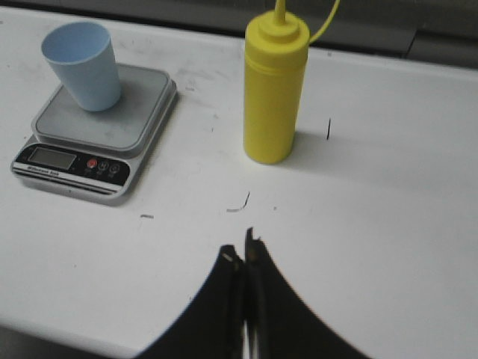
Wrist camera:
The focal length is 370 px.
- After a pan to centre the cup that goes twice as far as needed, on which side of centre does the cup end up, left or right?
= right
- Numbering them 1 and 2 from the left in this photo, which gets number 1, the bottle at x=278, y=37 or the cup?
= the cup
